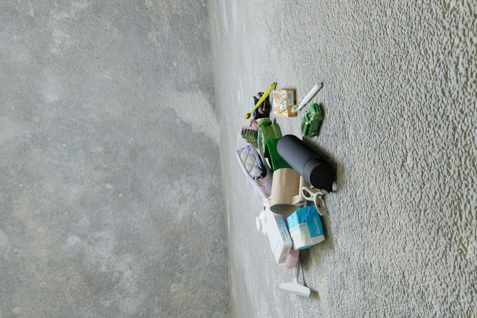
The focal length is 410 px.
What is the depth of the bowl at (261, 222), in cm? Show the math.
Edge pixels: (263, 209), (264, 234)
Actual size across the view ≈ 9.0 cm
Size in the image = √((264 - 263)² + (234 - 209)²) = 25 px
Depth = focal length · actual size / size in the image = 410 · 9.0 / 25 = 147.6 cm
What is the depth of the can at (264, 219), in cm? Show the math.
Edge pixels: (265, 198), (263, 234)
Actual size across the view ≈ 12.2 cm
Size in the image = √((265 - 263)² + (234 - 198)²) = 36 px
Depth = focal length · actual size / size in the image = 410 · 12.2 / 36 = 138.9 cm
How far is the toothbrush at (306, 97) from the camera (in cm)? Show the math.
Edge pixels: (321, 82), (292, 113)
Actual size across the view ≈ 10.2 cm
Size in the image = √((321 - 292)² + (113 - 82)²) = 42 px
Depth = focal length · actual size / size in the image = 410 · 10.2 / 42 = 99.6 cm
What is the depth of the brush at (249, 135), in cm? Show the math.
Edge pixels: (254, 119), (254, 147)
Actual size across the view ≈ 9.8 cm
Size in the image = 147 - 119 = 28 px
Depth = focal length · actual size / size in the image = 410 · 9.8 / 28 = 143.5 cm
